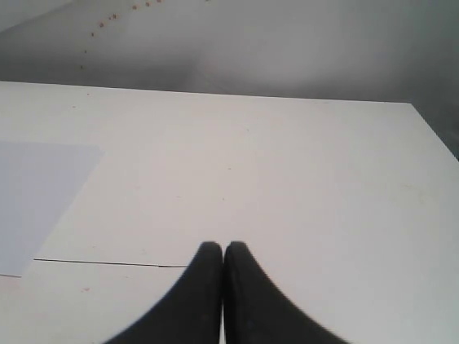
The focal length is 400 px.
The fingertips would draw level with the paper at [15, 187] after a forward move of 31 centimeters.
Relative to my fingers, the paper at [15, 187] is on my left.
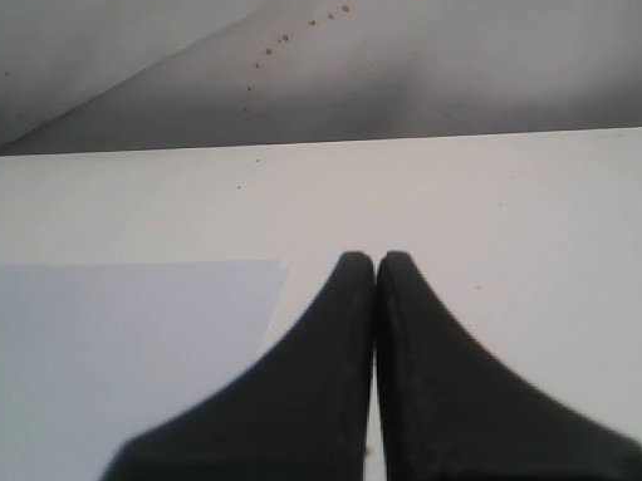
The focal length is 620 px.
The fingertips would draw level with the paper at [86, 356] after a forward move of 29 centimeters.
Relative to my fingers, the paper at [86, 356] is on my left.
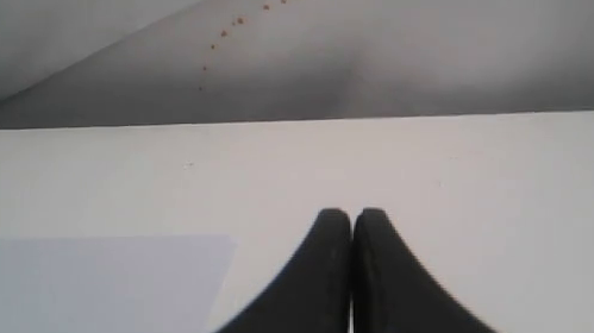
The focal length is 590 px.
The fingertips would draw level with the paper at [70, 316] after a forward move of 28 centimeters.
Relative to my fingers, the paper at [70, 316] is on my left.
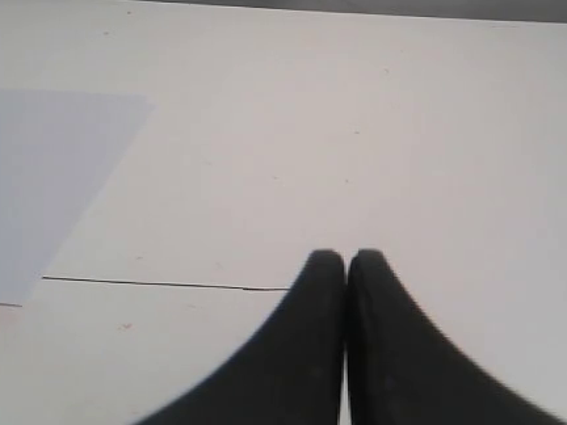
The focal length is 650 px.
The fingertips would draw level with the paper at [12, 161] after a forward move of 31 centimeters.
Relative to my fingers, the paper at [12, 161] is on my left.
